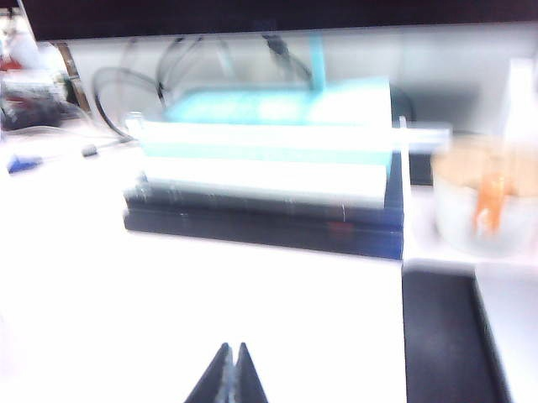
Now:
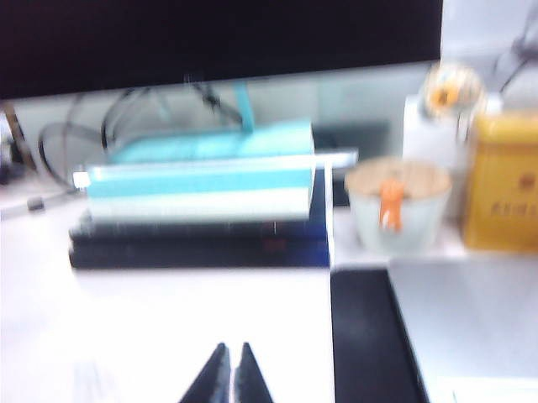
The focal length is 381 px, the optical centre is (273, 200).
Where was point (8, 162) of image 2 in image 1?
[63, 102]
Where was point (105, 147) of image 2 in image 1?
[161, 96]
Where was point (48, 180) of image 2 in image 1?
[102, 126]
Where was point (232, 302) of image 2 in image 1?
[291, 289]
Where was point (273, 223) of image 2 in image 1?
[341, 205]
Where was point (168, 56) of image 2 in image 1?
out of view
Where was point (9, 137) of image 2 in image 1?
[64, 75]
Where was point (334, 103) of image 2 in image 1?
[419, 62]
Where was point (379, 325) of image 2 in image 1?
[461, 342]
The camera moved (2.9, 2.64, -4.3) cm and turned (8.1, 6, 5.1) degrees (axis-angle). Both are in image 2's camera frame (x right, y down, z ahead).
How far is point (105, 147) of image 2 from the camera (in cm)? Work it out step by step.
Match in image 1: (161, 96)
Lens distortion: small
Corrected for the turn = (161, 96) rotated by (-8.1, -6, -5.1) degrees = (113, 161)
Shift in y = 161 - 147 = 14 px
Pixels from centre = 161 - 200 = -39 px
Depth = (focal length * move down - pixels from centre * move ahead) / shift = (381 * 2.64 - (-39) * (-4.3)) / 14 = (1005.84 - 167.7) / 14 = 838.14 / 14 = 59.9 cm
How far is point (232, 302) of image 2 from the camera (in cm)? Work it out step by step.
Match in image 1: (291, 289)
Lens distortion: small
Corrected for the turn = (291, 289) rotated by (-8.1, -6, -5.1) degrees = (262, 348)
Shift in y = 348 - 302 = 46 px
Pixels from centre = 348 - 200 = 148 px
Depth = (focal length * move down - pixels from centre * move ahead) / shift = (381 * 2.64 - 148 * (-4.3)) / 46 = (1005.84 - (-636.4)) / 46 = 1642.24 / 46 = 35.7 cm
